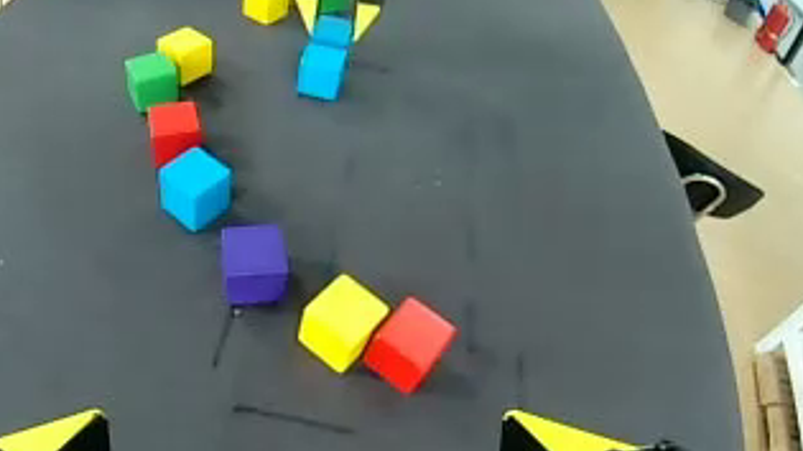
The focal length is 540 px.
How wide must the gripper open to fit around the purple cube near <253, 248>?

3.2 cm.

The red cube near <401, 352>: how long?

4.2 cm.

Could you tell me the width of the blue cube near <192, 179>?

4.1 cm.

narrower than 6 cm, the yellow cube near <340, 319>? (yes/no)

Yes.

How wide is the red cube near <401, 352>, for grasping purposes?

2.9 cm.

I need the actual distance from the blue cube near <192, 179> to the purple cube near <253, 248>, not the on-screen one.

5.8 cm.

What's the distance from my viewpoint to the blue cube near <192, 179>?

29.1 cm.

